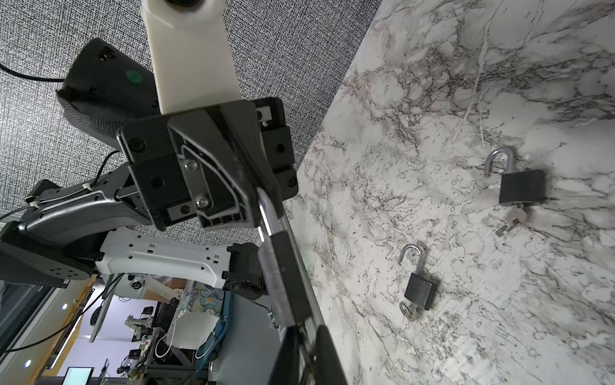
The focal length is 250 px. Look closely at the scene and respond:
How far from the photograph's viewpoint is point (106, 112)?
7.46 inches

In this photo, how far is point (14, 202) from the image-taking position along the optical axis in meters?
0.628

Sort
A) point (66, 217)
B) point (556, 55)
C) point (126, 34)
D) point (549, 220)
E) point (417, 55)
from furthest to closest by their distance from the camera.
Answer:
point (126, 34) → point (417, 55) → point (66, 217) → point (556, 55) → point (549, 220)

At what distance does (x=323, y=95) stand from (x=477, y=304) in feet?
2.040

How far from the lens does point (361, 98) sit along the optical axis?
54.0cm

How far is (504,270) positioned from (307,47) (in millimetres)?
640

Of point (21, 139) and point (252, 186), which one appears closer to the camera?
point (252, 186)

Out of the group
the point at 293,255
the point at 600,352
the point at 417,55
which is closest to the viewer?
the point at 293,255

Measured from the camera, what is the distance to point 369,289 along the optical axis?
356 mm

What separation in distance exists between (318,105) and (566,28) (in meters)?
0.547

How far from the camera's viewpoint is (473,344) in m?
0.228

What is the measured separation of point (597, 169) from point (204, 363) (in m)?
1.030

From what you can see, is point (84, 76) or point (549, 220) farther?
point (549, 220)

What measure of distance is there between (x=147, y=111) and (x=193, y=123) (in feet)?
0.315

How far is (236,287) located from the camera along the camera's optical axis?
1.472ft

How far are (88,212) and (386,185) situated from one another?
1.294 ft

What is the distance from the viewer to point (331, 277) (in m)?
0.440

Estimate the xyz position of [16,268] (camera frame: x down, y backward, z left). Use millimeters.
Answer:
(93, -333, 381)

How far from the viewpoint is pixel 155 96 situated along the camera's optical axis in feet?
0.659

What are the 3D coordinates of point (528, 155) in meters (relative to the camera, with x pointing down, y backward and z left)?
(-0.033, -0.238, -0.211)

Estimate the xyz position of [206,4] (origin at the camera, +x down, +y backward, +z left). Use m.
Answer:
(-0.085, -0.124, 0.049)

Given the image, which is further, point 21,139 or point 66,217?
point 21,139

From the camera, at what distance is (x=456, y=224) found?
0.278 m
